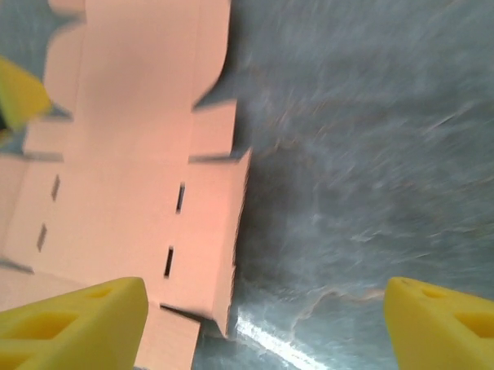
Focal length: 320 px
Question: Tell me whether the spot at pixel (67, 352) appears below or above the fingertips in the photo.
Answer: The spot at pixel (67, 352) appears below the fingertips in the photo.

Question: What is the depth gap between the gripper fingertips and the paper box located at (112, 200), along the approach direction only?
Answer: 0.153 metres more.

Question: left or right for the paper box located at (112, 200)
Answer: That's left.

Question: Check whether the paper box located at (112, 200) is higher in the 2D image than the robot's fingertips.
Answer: Yes.

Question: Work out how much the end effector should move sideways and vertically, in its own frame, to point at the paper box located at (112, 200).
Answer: Move the gripper 0.123 metres left and 0.062 metres down.

